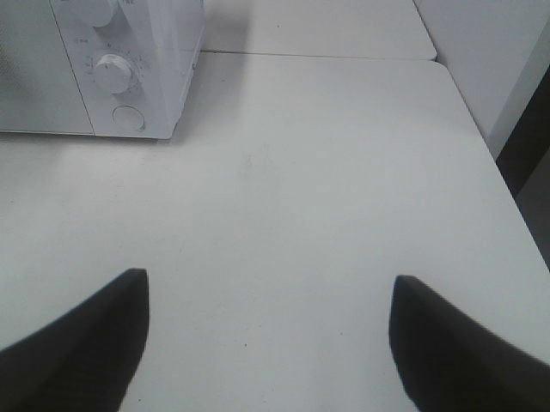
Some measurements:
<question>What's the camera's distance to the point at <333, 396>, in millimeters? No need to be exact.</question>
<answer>The depth is 345 mm.</answer>
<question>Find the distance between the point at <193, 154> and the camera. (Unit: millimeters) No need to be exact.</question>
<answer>Estimated at 529 mm.</answer>
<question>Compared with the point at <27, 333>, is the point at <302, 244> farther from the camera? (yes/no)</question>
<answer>Yes.</answer>
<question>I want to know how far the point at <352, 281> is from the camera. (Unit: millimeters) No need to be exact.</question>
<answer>It's 417 mm away.</answer>
